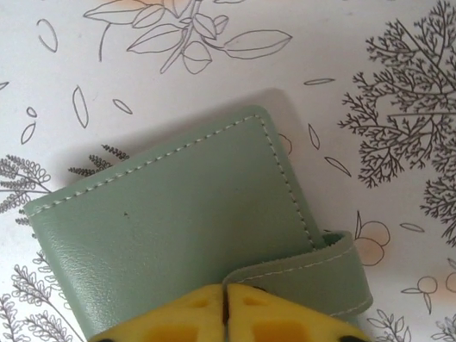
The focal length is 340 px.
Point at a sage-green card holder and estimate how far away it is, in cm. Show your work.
Location: (171, 225)
Edges: (73, 311), (308, 207)
Span in pixels = sqrt((308 - 73)^2 + (311 - 207)^2) = 257 px
True span: about 7.5 cm
Distance = focal length * true span / span in pixels = 340 * 7.5 / 257 = 9.9 cm
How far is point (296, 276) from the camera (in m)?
0.09
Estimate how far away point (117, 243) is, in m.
0.10
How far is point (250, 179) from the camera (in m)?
0.10
